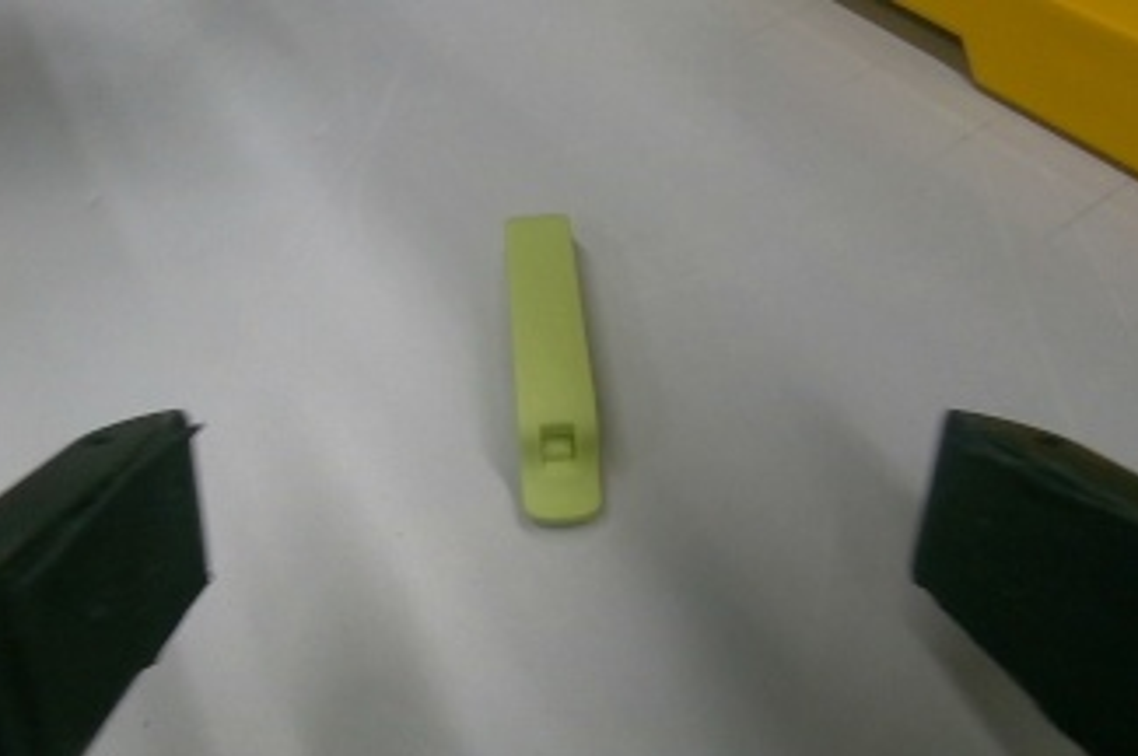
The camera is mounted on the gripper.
<question>In this image, is the clip narrower than 3 cm?</question>
<answer>yes</answer>
